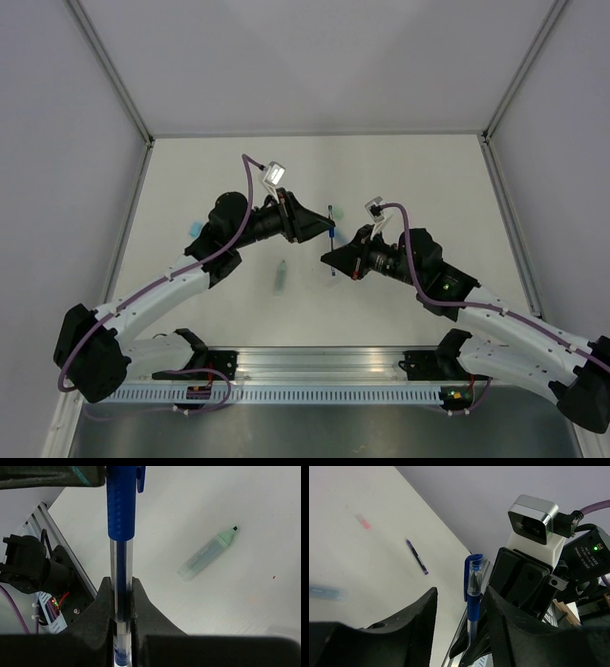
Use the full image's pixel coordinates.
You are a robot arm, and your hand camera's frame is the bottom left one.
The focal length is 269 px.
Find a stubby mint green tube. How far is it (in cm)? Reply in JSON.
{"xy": [208, 552], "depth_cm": 37.3}
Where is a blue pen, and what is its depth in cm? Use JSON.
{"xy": [122, 505], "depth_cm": 9.3}
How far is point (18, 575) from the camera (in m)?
0.437
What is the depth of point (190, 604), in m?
0.370
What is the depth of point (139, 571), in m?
0.450
